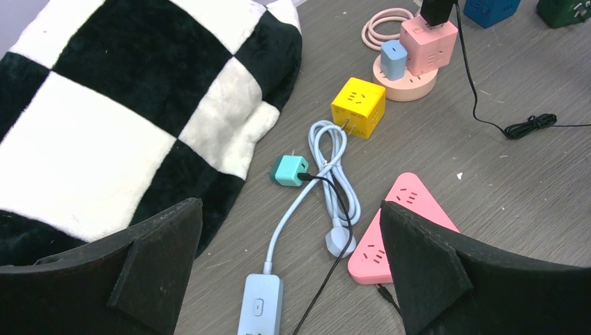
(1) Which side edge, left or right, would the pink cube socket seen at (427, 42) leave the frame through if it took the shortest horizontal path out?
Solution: right
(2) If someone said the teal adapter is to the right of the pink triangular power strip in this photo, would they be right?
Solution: no
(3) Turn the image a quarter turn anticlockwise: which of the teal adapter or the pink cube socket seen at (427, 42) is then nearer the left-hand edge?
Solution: the pink cube socket
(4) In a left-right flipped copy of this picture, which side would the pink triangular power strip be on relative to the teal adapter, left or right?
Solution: left
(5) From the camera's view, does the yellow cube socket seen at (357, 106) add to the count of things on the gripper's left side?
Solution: no
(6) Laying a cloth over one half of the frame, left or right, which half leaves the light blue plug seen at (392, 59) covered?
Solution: right
